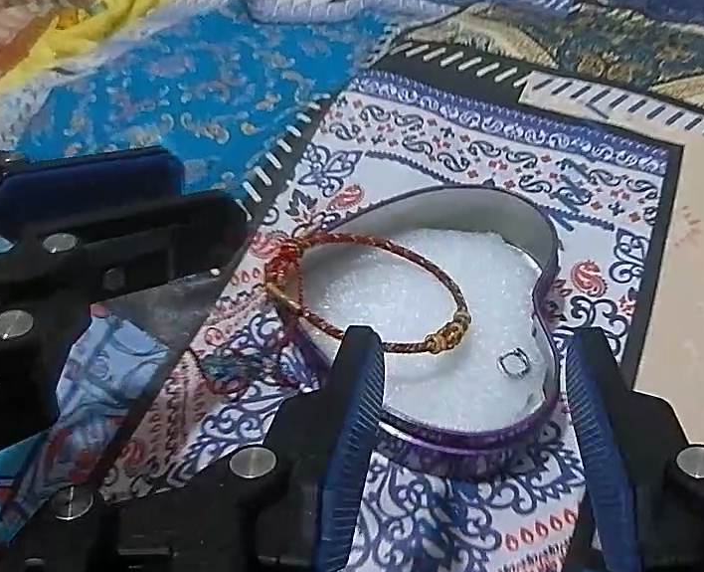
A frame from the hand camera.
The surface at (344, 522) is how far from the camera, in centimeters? 8.7 cm from the camera.
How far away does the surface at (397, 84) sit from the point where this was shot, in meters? 0.300 m from the camera.
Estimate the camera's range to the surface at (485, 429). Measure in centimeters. About 16.9 cm from the camera.
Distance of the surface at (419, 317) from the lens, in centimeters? It's roughly 20.5 cm from the lens.
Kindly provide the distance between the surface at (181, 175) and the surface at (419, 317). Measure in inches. roughly 3.5 in
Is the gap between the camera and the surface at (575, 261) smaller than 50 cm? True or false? true
